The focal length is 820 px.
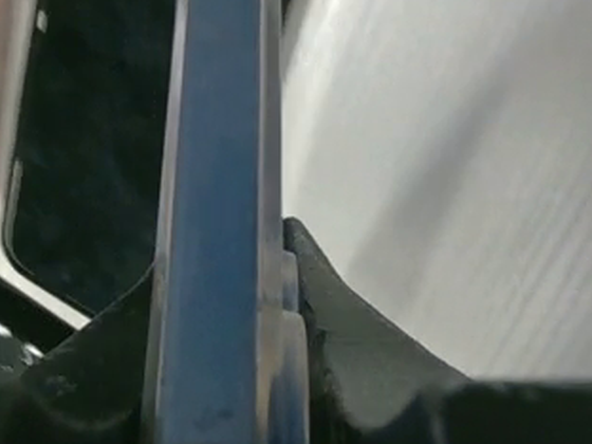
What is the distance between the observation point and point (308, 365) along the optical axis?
8.4 centimetres

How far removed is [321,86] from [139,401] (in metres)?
0.155

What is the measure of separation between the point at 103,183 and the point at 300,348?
178mm

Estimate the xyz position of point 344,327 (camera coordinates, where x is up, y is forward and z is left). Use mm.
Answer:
(-12, 95, -5)

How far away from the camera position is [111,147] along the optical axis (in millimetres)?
245

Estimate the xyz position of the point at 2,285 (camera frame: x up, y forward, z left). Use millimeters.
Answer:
(-24, 309, 111)

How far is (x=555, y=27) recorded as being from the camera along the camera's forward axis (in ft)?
0.613

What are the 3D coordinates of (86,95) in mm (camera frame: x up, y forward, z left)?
(38, 241, 63)

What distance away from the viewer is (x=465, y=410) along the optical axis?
0.119 feet

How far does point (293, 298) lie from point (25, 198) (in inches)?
7.47

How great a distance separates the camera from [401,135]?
0.213m

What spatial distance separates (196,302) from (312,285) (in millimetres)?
33

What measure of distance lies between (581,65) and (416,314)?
82 mm

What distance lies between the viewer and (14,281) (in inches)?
11.84

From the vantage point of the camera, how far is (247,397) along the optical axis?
2.85 inches

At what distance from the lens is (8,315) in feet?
1.026

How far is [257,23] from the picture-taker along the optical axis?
95mm
